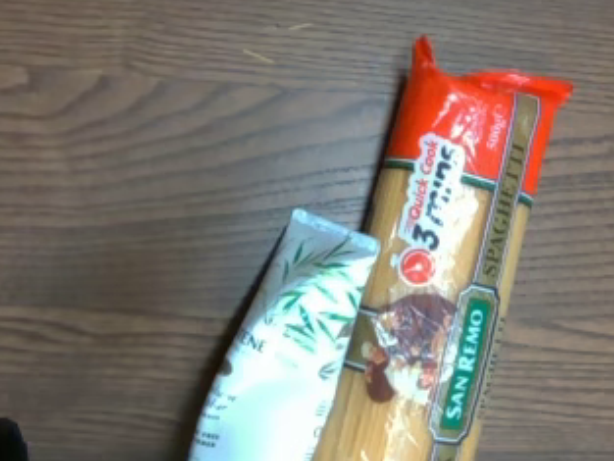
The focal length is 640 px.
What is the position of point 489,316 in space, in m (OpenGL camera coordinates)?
(0.093, -0.044, -0.318)

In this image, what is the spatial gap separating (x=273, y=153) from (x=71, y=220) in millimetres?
108

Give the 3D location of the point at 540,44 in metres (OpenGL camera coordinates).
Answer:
(0.136, 0.108, -0.360)

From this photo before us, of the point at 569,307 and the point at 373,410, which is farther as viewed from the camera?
the point at 569,307

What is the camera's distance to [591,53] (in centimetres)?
36.3

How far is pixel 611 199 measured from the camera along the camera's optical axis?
0.358m

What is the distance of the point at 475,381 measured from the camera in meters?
0.317

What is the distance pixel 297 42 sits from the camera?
1.142 feet

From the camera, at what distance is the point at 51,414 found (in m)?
0.327

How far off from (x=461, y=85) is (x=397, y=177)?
5.6 cm

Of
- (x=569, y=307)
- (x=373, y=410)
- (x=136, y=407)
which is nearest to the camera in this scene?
(x=373, y=410)

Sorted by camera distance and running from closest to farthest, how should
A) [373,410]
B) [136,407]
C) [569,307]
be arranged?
[373,410], [136,407], [569,307]

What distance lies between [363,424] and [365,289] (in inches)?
2.57

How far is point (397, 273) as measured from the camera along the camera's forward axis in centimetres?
31.3

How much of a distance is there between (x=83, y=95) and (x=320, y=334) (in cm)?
17.4

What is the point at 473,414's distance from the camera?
0.320 meters

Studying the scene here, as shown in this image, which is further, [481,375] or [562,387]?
[562,387]

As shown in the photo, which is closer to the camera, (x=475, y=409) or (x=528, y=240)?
(x=475, y=409)

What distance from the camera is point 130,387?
331 mm

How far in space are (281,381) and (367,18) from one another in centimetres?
20.1

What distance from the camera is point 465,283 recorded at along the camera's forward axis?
0.312 metres

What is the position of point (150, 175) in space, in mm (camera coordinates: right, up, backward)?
(-81, 28, -338)
